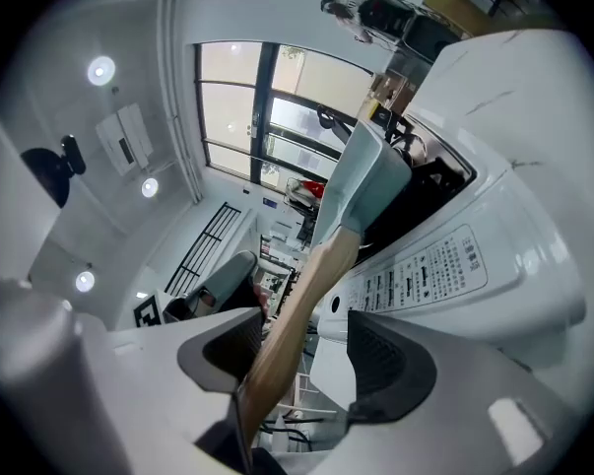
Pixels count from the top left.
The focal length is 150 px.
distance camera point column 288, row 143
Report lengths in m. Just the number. 2.95
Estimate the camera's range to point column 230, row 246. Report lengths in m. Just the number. 4.29
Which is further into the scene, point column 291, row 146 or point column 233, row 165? point column 233, row 165
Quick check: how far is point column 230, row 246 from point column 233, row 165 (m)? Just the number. 2.45
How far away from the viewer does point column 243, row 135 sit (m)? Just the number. 3.06
